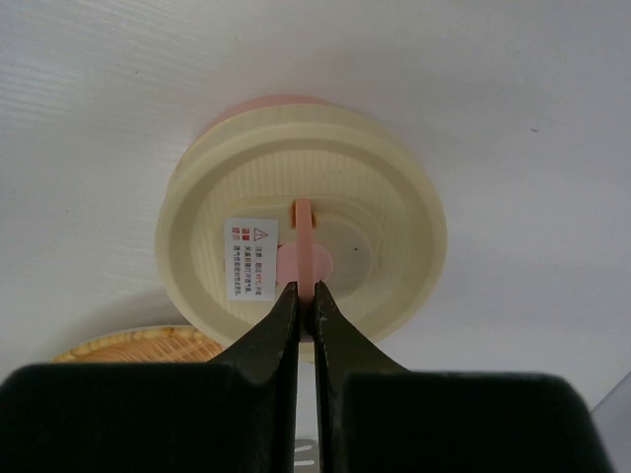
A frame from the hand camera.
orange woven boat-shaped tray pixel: (134, 345)
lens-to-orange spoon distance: Not in this picture
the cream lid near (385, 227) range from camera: 14.9 centimetres
